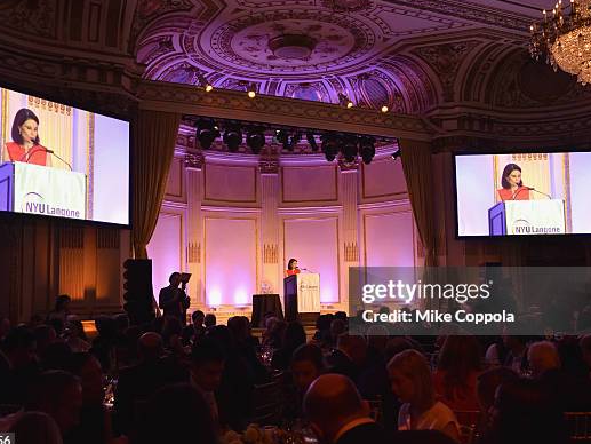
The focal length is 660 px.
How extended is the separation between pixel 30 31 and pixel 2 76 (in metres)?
0.81

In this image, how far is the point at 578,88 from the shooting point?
43.6 feet

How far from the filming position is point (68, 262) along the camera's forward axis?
912cm

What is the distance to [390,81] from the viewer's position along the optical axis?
46.8ft

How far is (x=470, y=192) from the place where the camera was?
511 inches

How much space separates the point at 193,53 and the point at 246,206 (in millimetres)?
4404

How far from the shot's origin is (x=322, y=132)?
41.7 ft

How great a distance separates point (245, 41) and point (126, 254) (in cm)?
480

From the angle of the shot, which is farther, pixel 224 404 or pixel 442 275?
pixel 442 275

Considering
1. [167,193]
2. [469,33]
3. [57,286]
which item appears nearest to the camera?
[57,286]

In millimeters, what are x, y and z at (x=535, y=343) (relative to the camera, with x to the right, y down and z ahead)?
(1635, 829, 4511)

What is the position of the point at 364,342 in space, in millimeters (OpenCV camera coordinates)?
(536, 943, 5158)

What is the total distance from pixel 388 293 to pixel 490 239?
323 centimetres

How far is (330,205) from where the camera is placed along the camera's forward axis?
1630 centimetres

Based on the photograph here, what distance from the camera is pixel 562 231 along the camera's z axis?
12718 mm

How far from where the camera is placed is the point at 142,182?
10.4 metres

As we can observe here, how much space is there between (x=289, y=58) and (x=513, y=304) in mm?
6397

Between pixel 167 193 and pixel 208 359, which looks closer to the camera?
pixel 208 359

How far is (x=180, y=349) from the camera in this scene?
19.6 feet

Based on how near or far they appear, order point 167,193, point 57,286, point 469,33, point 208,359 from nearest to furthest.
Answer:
point 208,359, point 57,286, point 469,33, point 167,193

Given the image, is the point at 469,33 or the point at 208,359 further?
the point at 469,33

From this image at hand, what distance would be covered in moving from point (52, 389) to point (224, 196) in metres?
13.4

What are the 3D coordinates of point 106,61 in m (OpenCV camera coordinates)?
(-2.76, -2.35, 9.60)
